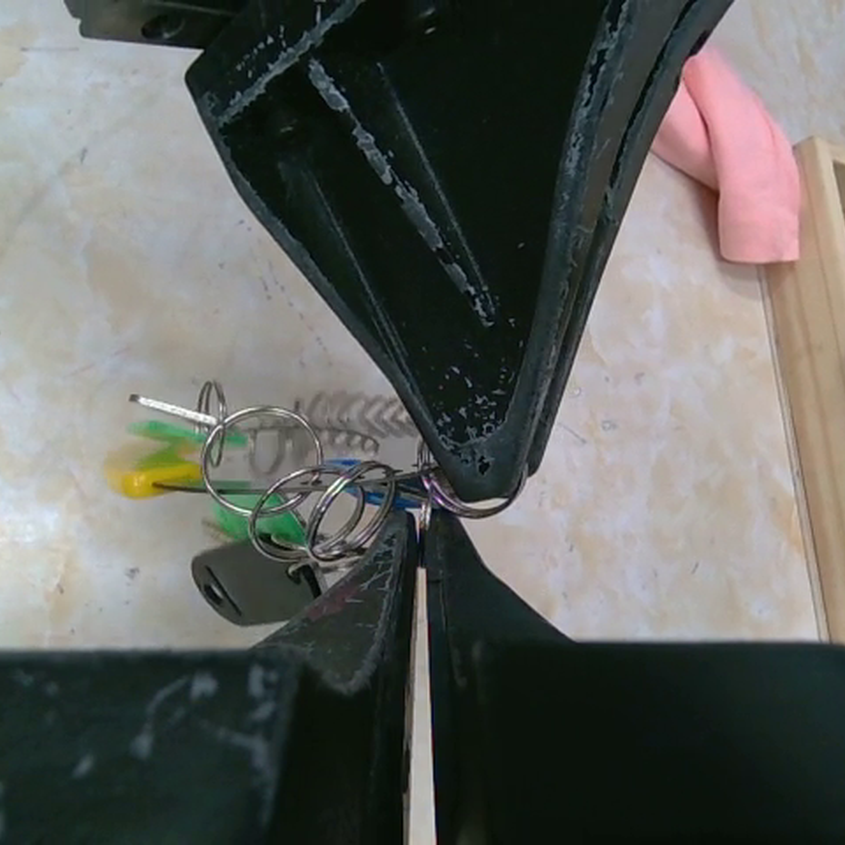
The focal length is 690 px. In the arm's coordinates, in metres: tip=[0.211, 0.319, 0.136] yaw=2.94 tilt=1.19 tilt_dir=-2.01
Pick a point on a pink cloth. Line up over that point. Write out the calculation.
Pink cloth: pixel (717, 136)
Where the gripper would land: (427, 521)
Offset right in the picture ≈ 0.237 m
Offset up in the picture ≈ 0.244 m
Picture right, in the arm's axes = (cos(yaw), sin(yaw)) = (cos(2.94), sin(2.94)) = (-0.980, 0.200)
Picture up, in the arm's axes = (-sin(yaw), cos(yaw)) = (-0.200, -0.980)
Move = offset right × picture right + offset up × picture up = 0.237 × (-0.980, 0.200) + 0.244 × (-0.200, -0.980) = (-0.281, -0.192) m
Target = tip + move = (0.211, 0.319) + (-0.281, -0.192) = (-0.070, 0.127) m
Distance to move = √((-0.281)² + (-0.192)²) = 0.340 m
Lined up already (within 0.02 m)? 0.340 ≥ 0.02, so no
